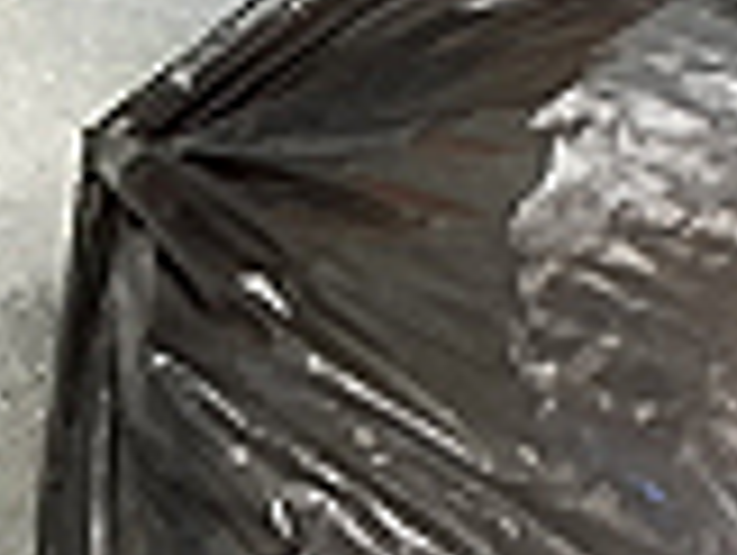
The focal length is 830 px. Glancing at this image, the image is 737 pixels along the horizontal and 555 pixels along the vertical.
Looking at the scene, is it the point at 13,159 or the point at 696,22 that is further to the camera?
the point at 13,159

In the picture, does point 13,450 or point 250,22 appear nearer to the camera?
point 250,22

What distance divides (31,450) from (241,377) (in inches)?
6.77

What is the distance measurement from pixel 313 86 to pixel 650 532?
0.103 m

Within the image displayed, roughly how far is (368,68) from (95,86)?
0.179 meters

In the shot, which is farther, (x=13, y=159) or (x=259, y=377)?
(x=13, y=159)

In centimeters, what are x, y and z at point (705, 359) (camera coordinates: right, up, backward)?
(5.2, -1.3, -12.5)

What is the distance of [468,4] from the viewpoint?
0.512ft

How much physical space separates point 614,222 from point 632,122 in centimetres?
1.7

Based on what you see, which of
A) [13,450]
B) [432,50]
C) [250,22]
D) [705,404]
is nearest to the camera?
[705,404]

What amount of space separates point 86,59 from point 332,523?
0.233 metres

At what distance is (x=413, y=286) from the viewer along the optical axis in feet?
0.426

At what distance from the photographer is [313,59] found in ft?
0.566

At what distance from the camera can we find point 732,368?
123 millimetres

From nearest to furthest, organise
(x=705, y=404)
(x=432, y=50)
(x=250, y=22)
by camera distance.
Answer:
(x=705, y=404) < (x=432, y=50) < (x=250, y=22)

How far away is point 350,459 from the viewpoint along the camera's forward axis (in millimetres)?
128

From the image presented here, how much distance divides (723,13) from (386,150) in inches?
2.53

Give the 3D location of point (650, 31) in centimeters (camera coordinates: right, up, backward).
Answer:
(4.9, 4.2, -13.6)

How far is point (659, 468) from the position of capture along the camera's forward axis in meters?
0.122

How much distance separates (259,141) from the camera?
0.157 metres

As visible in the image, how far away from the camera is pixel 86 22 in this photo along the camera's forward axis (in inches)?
12.16

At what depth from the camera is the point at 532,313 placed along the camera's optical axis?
0.405 ft

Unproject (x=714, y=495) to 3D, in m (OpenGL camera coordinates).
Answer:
(0.052, -0.033, -0.122)
